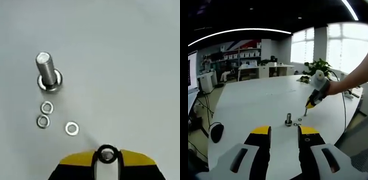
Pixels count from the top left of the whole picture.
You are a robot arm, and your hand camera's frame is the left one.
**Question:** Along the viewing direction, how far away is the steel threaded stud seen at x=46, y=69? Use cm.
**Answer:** Close to 15.8 centimeters.

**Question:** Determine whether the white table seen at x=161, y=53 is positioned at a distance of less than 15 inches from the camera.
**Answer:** yes

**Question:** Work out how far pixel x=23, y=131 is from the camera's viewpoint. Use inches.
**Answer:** Estimated at 7.0 inches.

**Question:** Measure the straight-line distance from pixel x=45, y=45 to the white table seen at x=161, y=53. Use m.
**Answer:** That's roughly 0.220 meters.

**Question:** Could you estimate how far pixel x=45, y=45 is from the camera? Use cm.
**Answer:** Somewhere near 23.9 centimeters.

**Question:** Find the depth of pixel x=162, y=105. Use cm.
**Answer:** 21.1 centimeters.

